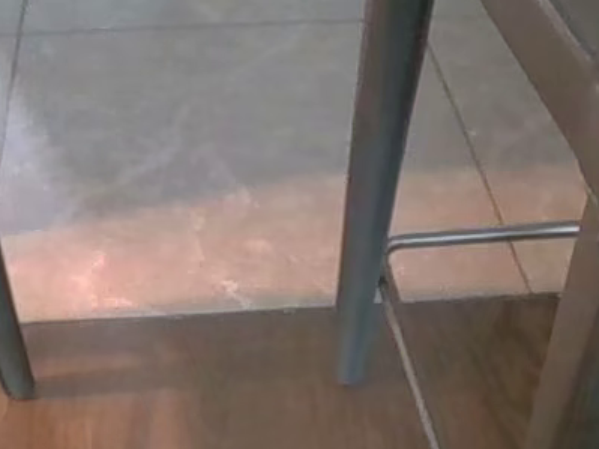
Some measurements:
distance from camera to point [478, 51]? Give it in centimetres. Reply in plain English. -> Measured from the camera, point [478, 51] is 144 centimetres away.
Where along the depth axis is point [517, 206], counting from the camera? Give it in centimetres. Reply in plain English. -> Point [517, 206] lies at roughly 119 centimetres from the camera.
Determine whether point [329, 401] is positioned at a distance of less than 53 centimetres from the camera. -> no
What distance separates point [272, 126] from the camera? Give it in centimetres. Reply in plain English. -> The range from the camera to point [272, 126] is 129 centimetres.
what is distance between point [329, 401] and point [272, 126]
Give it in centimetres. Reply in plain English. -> As the crow flies, point [329, 401] to point [272, 126] is 45 centimetres.
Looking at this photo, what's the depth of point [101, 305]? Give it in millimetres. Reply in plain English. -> From the viewpoint of this photo, point [101, 305] is 1035 millimetres away.
